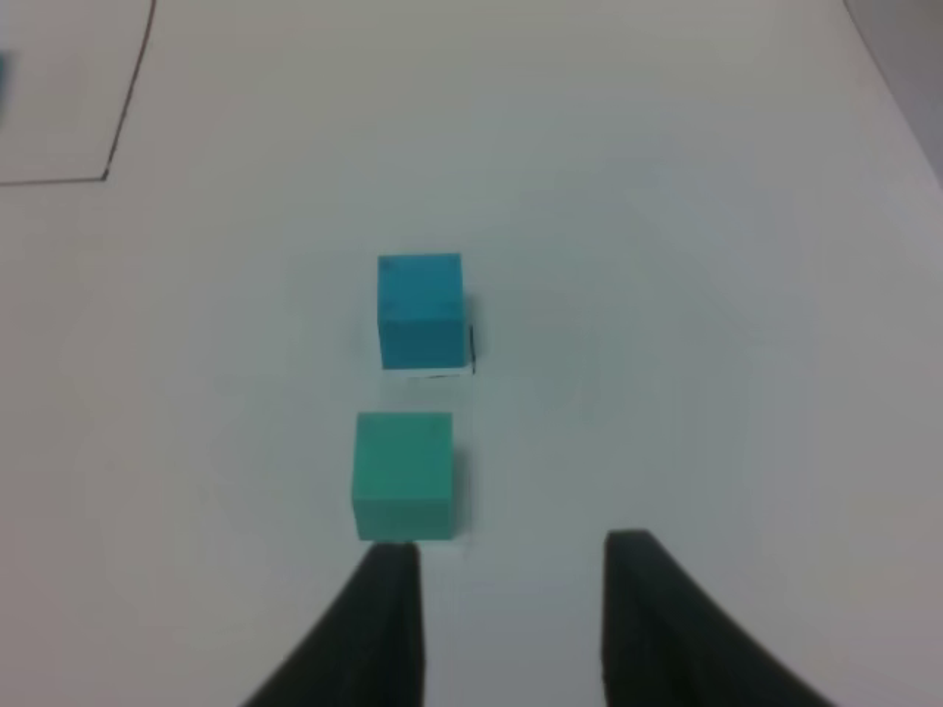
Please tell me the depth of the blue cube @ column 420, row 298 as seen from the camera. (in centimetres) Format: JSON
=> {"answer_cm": 41.5}
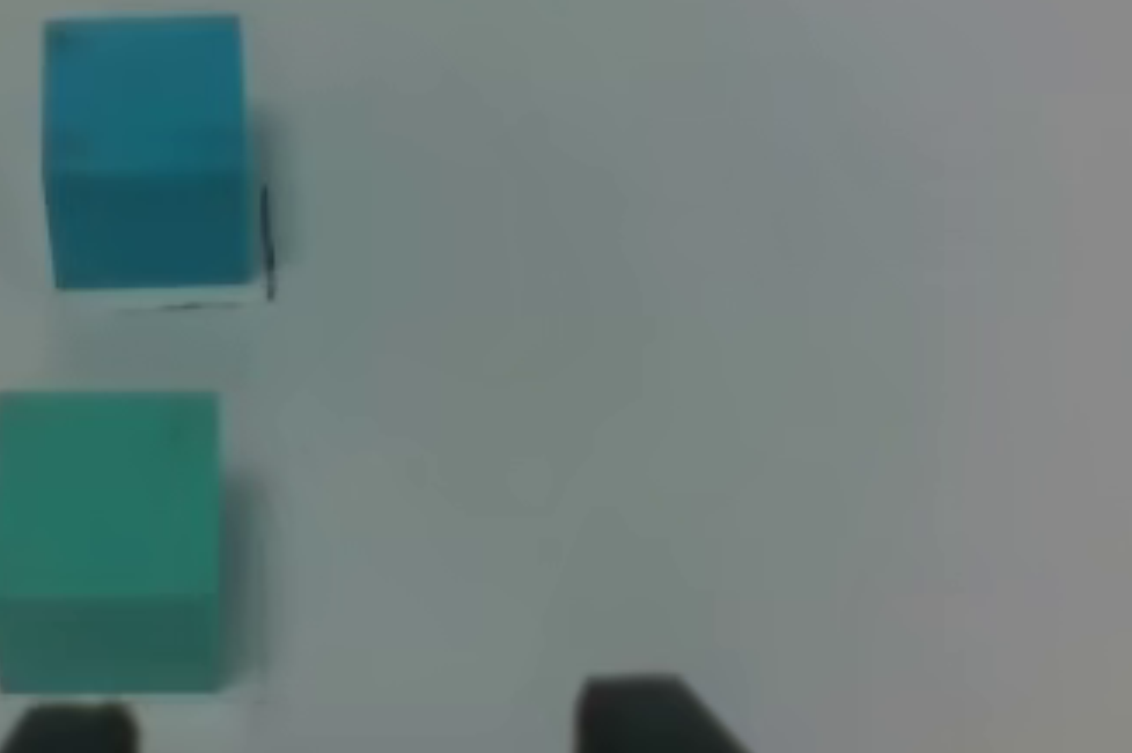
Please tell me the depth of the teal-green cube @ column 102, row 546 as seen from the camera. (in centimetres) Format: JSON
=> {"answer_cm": 36.0}
